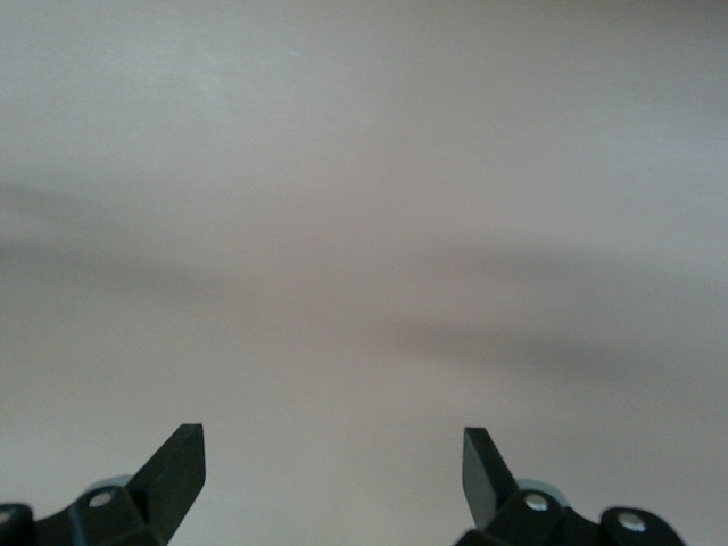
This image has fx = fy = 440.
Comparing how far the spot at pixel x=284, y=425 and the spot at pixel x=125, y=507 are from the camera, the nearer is the spot at pixel x=125, y=507.
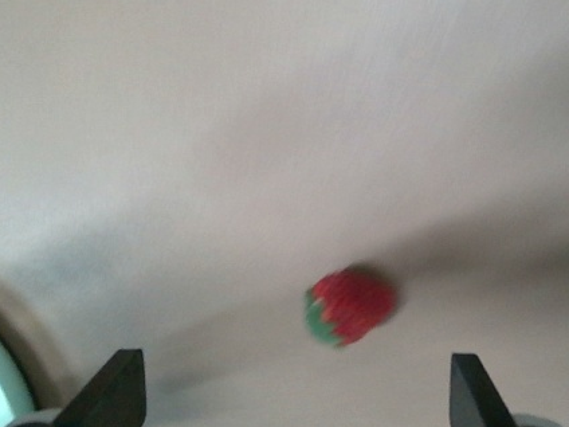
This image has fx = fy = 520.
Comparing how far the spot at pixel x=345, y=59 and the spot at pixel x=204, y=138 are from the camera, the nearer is the spot at pixel x=345, y=59.
